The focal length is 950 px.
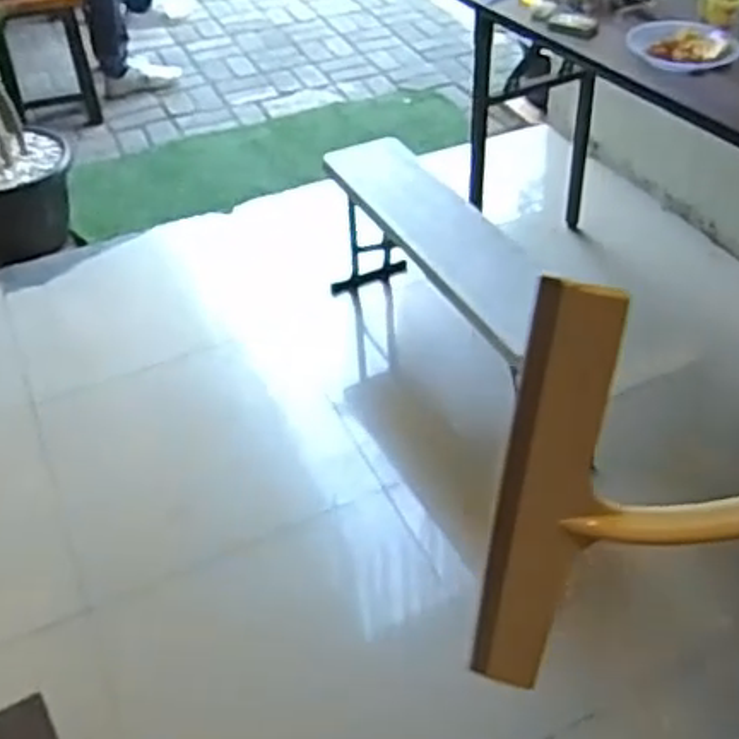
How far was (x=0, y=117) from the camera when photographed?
2.602 m

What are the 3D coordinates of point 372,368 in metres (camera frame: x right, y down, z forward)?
(0.010, -0.006, 2.485)

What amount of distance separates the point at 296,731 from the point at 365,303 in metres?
1.039

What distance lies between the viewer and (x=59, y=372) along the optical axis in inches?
85.75

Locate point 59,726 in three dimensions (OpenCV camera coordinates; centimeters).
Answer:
(-50.7, 58.2, 168.6)

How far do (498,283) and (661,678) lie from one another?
0.858m

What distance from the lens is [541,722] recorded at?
1.657 meters

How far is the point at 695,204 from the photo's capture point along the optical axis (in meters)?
2.484

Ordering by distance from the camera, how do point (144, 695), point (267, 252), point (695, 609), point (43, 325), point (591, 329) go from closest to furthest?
point (591, 329)
point (695, 609)
point (144, 695)
point (43, 325)
point (267, 252)

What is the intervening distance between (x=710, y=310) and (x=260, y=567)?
1462mm

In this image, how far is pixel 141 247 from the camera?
2.625m

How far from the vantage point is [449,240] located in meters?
2.086

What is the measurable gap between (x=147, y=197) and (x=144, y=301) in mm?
591

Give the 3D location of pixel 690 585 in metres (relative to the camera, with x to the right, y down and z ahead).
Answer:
(0.503, 0.337, 1.495)

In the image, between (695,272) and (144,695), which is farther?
(695,272)

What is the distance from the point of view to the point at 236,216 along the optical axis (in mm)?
2673

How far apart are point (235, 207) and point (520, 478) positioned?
7.963 ft

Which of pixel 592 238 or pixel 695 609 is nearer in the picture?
pixel 695 609

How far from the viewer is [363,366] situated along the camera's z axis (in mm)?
2502

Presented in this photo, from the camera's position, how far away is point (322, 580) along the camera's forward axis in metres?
1.871

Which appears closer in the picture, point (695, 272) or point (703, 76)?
point (703, 76)

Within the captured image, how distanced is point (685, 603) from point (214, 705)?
0.840m

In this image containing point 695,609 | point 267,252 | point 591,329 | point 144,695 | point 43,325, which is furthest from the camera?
point 267,252
